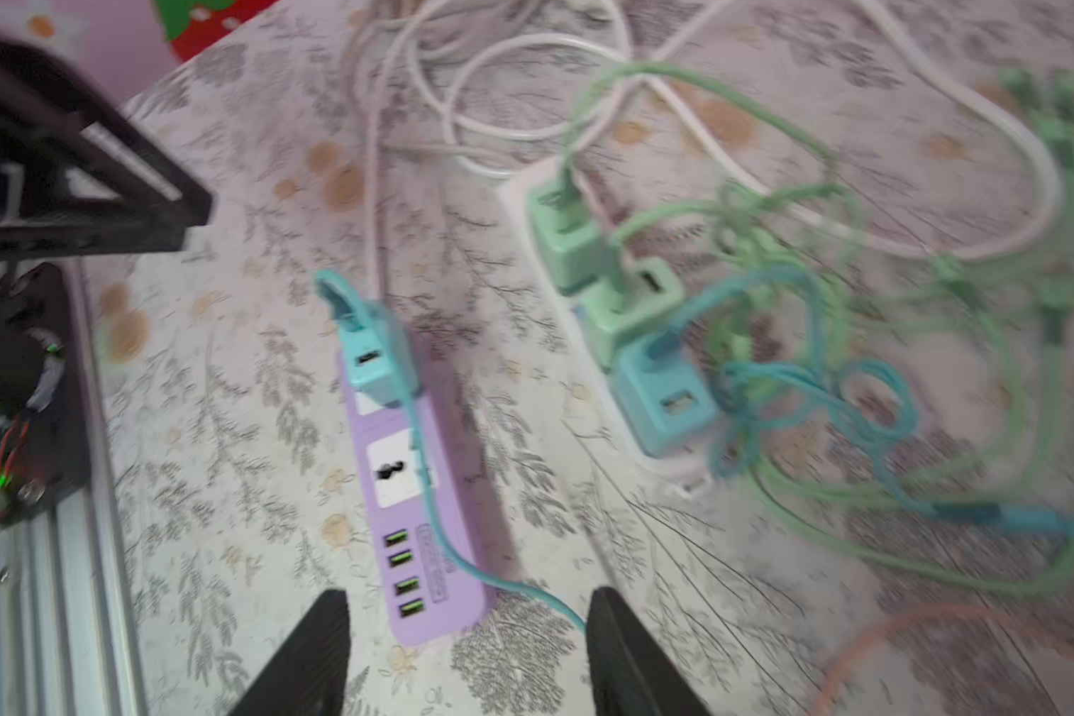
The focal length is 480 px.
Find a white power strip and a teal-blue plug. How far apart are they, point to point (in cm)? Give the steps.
White power strip: at (682, 469), depth ≈ 22.7 cm
Teal-blue plug: at (374, 338), depth ≈ 23.3 cm
Offset across the image ≈ 15.9 cm
Depth offset = 23.3 - 22.7 = 0.6 cm
Straight-line distance = √(offset across the image² + depth offset²) = √(15.9² + 0.6²) = 15.9 cm
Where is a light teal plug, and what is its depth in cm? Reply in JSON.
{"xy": [620, 315], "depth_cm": 20.6}
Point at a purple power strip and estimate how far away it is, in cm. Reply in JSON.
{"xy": [435, 596], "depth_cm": 23.1}
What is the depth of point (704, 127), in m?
0.307
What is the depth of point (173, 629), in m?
0.290
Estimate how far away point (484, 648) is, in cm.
24.7
